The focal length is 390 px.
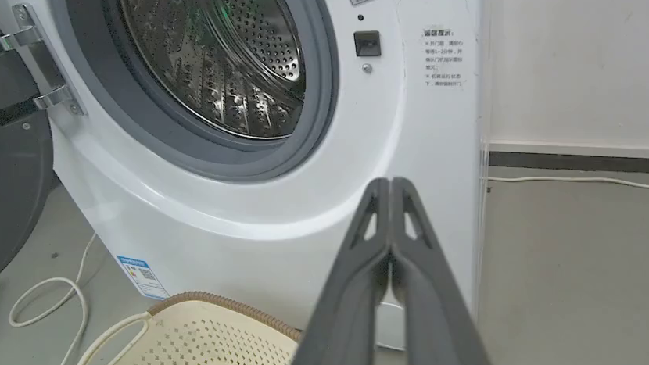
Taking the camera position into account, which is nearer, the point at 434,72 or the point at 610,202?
the point at 434,72

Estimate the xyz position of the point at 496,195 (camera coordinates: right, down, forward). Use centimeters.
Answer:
(39.5, 3.0, 84.1)

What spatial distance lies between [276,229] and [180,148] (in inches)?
6.39

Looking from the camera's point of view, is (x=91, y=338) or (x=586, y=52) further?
(x=91, y=338)

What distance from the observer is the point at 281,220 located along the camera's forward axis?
511 mm

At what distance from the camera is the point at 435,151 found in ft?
1.11

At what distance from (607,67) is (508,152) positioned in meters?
0.28

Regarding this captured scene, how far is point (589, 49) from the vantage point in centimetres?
67.8

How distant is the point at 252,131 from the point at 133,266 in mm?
355

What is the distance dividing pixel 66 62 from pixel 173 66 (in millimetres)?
120

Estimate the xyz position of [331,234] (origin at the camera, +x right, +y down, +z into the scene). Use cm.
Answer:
(0.8, 6.1, 46.0)

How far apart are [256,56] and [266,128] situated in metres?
0.10

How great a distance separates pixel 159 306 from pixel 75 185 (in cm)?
22.5

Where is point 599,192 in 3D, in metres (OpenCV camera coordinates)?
(0.606, 0.024, 0.768)

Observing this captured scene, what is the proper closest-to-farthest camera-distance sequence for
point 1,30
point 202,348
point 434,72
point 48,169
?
point 434,72
point 1,30
point 48,169
point 202,348

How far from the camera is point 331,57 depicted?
0.35m

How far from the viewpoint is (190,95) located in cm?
56.3

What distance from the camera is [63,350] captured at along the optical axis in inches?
30.10

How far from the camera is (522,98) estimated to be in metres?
0.80

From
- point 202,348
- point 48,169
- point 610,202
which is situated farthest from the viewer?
point 610,202

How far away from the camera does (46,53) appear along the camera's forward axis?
494 mm

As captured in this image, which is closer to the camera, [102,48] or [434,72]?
[434,72]

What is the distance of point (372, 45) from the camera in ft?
1.06
